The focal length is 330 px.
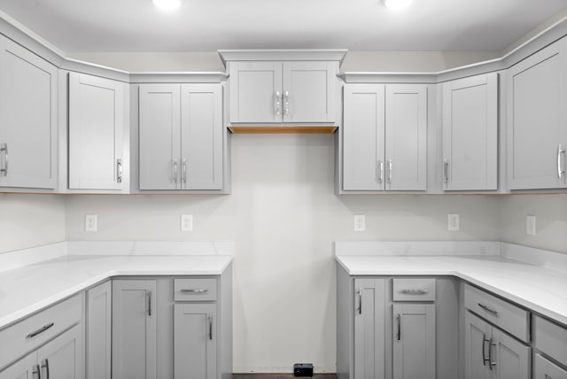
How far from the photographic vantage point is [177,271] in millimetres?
2057

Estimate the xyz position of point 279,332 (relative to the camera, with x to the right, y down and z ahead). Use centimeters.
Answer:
(-3, 112, 262)

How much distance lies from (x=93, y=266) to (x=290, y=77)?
1808 millimetres

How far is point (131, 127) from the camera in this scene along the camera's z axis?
2.34 meters

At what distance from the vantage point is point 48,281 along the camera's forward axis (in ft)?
5.93

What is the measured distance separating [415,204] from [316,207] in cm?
78

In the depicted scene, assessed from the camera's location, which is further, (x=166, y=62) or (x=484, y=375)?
(x=166, y=62)

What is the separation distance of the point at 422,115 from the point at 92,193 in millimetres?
2311

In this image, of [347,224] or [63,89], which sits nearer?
[63,89]

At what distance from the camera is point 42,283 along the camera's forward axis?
175 cm

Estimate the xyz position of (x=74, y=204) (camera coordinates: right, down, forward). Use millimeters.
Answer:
(-1645, 115, 2639)

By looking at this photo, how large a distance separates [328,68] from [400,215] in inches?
49.3

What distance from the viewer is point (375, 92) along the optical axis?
2332 millimetres

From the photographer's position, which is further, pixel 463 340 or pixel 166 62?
pixel 166 62

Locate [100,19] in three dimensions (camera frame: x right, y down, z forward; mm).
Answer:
(-1162, -1083, 2125)

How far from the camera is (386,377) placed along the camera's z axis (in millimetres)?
2068

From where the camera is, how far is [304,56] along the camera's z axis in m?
2.28

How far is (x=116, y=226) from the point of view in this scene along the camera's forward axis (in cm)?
263

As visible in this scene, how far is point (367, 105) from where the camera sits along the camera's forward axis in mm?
2330

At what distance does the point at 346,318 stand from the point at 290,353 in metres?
0.70

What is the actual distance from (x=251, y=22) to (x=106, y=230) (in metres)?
1.89
